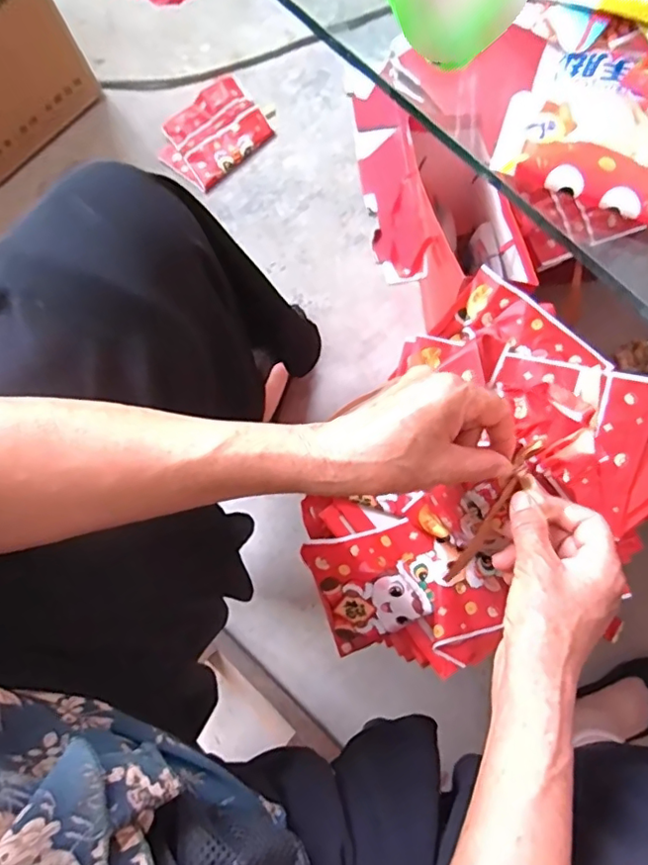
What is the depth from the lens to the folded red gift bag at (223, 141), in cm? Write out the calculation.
Edges: (174, 171), (253, 100)
Physical span parallel to the image plane ~ 16.4 cm
Span in the image = sqrt((253 - 174)**2 + (171 - 100)**2) = 106 px
Focal length ~ 560 px
Depth = focal length * physical span / span in the image = 560 * 16.4 / 106 = 86.6 cm
